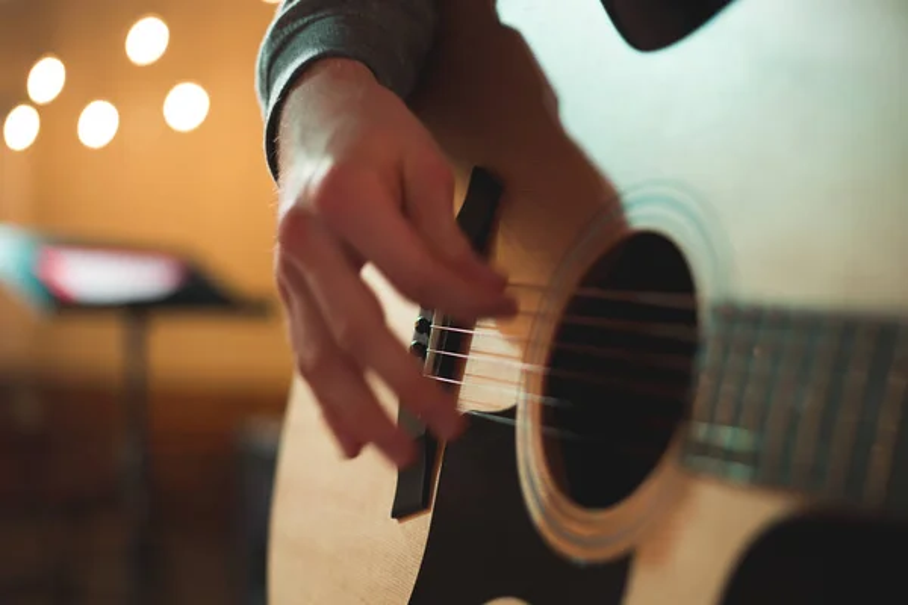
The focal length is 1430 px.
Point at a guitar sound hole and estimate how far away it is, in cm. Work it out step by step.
Pixel: (621, 372)
Opposite edges: (587, 505), (654, 236)
Size in pixels = √((654 - 587)² + (505 - 236)²) = 277 px
Physical size ≈ 10.1 cm
Depth = focal length × physical size / size in pixels = 1430 × 10.1 / 277 = 52.1 cm
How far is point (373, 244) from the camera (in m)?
0.487
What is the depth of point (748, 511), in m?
0.414
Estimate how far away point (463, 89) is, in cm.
61.2
